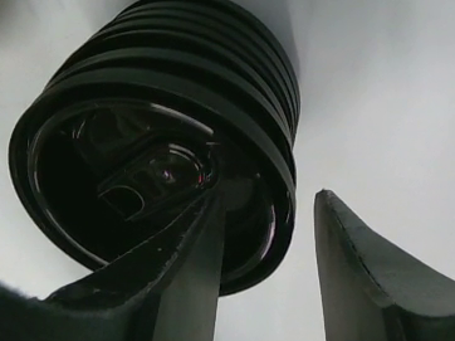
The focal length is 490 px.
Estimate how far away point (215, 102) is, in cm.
13.5
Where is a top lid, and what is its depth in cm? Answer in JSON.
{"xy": [166, 88], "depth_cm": 13.0}
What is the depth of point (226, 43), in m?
0.16
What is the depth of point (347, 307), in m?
0.08
